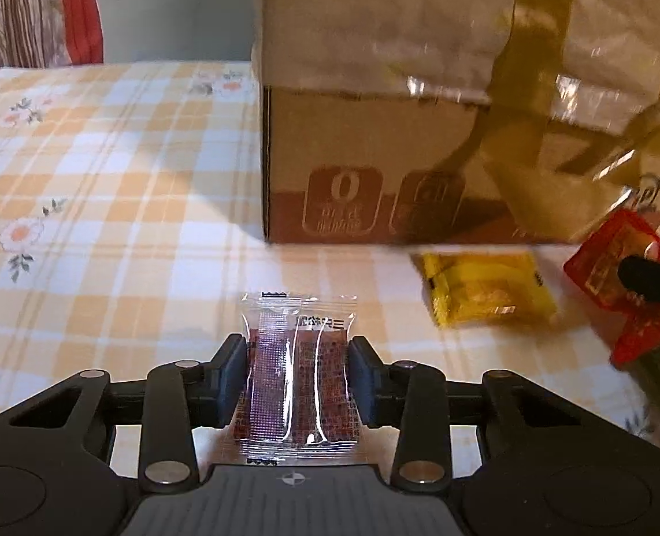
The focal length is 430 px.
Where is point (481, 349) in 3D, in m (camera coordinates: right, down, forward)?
(0.073, 0.040, 0.199)

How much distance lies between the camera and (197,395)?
0.095 metres

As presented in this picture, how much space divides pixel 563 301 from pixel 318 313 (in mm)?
154

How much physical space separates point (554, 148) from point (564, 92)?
0.104ft

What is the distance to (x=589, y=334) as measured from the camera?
0.210 metres

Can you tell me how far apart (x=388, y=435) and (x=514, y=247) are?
14.9cm

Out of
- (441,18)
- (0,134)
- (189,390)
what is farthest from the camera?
(0,134)

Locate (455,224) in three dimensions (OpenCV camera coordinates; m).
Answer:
(0.068, -0.023, 0.228)

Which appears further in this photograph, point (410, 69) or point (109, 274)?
point (109, 274)

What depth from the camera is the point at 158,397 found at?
83mm

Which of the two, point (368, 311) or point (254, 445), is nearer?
point (254, 445)

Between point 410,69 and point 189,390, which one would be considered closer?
point 189,390

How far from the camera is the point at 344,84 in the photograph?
0.162 metres

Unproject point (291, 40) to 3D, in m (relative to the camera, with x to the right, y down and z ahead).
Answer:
(-0.013, -0.085, 0.146)

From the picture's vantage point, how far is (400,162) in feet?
0.634

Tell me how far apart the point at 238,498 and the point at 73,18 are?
0.769 metres

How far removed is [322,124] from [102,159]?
0.591 ft

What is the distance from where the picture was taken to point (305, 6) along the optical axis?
136 mm

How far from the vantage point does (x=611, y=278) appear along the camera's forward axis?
19.5 centimetres

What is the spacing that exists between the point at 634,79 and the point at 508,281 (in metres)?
0.128

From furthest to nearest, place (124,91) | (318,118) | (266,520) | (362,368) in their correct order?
1. (124,91)
2. (318,118)
3. (362,368)
4. (266,520)

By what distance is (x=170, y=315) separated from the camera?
191 mm

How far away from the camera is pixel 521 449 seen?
66 mm
